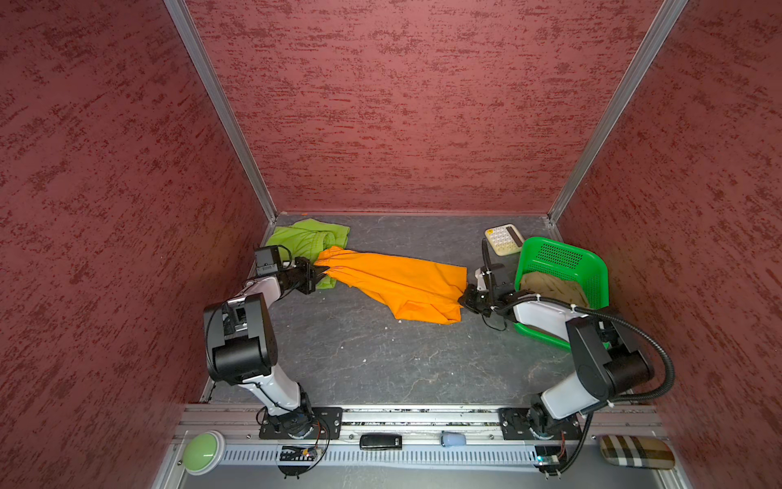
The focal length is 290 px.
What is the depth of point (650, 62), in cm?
81.5
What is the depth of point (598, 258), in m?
0.999
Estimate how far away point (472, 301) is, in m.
0.860
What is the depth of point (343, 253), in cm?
101.5
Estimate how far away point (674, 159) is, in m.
0.742
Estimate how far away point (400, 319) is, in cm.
94.2
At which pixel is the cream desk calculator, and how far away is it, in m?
(505, 240), 1.139 m
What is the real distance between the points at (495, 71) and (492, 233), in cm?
56.1
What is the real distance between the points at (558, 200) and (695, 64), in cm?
57.7
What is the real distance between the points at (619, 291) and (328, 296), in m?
0.926
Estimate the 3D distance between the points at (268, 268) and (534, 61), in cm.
92.2
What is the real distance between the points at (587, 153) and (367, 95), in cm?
78.2
